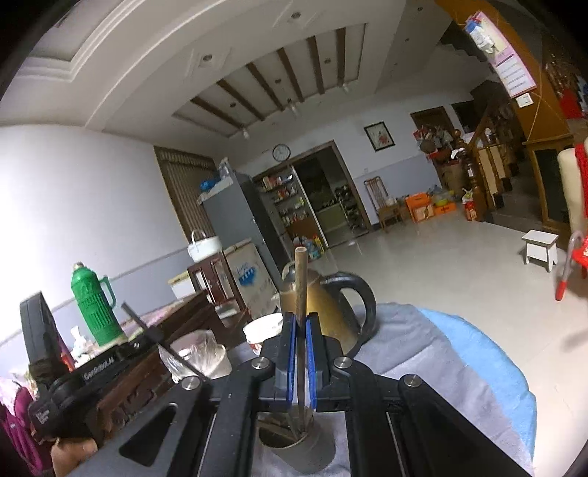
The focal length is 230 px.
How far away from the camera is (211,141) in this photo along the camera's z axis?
10.950 feet

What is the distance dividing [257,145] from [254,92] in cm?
182.9

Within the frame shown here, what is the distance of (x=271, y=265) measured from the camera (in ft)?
9.764

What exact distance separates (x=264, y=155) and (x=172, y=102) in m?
2.768

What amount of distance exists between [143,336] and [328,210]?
16.206ft

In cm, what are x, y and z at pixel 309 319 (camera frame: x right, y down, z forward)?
(0.6, 3.1, 11.2)

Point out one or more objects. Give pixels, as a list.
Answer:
- tan chopstick (301, 286)

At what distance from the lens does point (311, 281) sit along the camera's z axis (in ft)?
1.485

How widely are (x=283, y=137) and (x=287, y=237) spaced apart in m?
2.146

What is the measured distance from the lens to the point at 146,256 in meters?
1.784

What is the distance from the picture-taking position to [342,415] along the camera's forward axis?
314mm

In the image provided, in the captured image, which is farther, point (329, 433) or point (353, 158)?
point (353, 158)

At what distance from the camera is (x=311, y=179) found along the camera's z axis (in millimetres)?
4729

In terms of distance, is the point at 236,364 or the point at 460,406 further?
the point at 236,364

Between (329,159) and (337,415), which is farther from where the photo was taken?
(329,159)

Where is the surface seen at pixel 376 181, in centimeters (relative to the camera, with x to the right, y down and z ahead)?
(157.2, -154.1, 414.3)

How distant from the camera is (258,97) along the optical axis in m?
2.716

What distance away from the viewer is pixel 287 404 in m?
0.066
